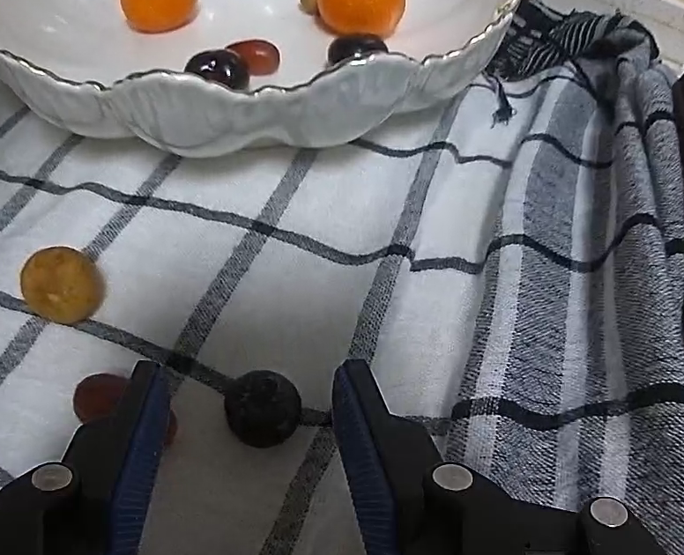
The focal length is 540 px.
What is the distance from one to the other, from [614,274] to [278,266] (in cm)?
11.7

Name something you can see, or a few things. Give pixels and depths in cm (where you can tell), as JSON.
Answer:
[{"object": "reddish plum", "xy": [101, 397]}, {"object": "brownish-orange fruit", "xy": [60, 283], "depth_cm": 15.7}, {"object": "checked cloth", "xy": [420, 292], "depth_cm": 18.3}, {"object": "white scalloped bowl", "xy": [85, 107], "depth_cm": 16.5}]

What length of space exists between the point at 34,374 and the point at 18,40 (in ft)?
0.56

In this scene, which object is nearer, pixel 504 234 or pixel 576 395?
pixel 576 395

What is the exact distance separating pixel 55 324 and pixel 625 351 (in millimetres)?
183

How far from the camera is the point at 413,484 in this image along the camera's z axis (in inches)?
3.28

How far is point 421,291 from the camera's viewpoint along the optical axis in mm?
184

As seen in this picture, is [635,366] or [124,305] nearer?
[635,366]

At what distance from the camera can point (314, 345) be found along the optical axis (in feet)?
0.56

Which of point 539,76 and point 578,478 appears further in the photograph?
point 539,76

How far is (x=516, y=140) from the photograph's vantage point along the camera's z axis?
0.791 feet

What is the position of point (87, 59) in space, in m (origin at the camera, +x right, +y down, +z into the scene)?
(-0.134, -0.117, 0.251)

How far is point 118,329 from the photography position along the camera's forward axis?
17.0 centimetres

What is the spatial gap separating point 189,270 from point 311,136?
0.07 meters

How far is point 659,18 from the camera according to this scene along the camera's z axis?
1.004 feet

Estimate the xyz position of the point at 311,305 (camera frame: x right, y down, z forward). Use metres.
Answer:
(-0.010, 0.009, 0.182)

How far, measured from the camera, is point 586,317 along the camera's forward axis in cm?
17.4

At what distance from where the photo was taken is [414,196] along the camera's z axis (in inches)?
8.11
